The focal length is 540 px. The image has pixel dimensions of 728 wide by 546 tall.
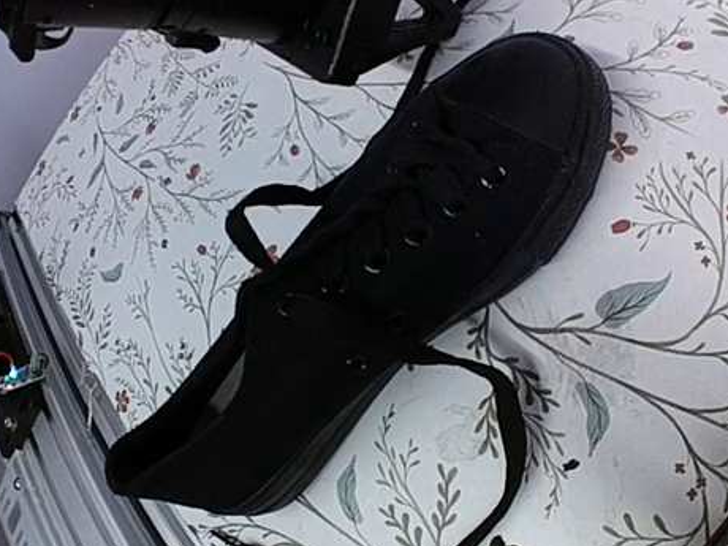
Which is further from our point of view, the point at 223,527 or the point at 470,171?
the point at 223,527

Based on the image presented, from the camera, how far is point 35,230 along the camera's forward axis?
425 mm

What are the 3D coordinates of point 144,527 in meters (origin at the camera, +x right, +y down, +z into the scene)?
(-0.123, 0.142, 0.262)

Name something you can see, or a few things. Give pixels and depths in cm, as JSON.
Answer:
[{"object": "shoe", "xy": [393, 255], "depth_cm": 18.1}]

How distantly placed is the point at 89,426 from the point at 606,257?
0.313 meters

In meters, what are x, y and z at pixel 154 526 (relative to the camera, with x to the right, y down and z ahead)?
(-0.116, 0.139, 0.260)

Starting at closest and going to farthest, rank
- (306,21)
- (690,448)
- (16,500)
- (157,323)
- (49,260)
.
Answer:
(690,448), (306,21), (157,323), (16,500), (49,260)

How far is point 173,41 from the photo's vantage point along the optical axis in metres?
0.181

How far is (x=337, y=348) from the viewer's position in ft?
0.587

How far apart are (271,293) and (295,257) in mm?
15

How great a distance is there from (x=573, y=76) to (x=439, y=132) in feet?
0.179

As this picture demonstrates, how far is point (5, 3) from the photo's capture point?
0.145m

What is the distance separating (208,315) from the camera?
28.2 cm

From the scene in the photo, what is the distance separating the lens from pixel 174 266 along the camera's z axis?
30.8cm

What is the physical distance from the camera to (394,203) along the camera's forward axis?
0.187m

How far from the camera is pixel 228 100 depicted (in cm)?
33.5

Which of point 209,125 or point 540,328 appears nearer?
point 540,328

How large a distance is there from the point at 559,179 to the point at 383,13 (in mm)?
88
